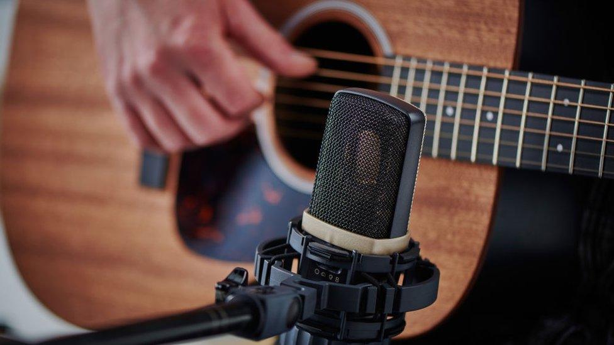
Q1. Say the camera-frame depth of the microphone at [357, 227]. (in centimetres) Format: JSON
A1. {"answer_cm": 40.1}

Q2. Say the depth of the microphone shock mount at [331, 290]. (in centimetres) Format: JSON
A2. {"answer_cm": 38.7}

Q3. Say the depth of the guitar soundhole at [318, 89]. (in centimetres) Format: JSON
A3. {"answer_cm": 70.3}

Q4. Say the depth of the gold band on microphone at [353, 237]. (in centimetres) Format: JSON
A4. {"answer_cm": 40.1}

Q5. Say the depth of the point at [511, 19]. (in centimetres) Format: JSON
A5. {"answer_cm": 59.4}

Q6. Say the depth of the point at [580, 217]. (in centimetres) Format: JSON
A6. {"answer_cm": 59.3}

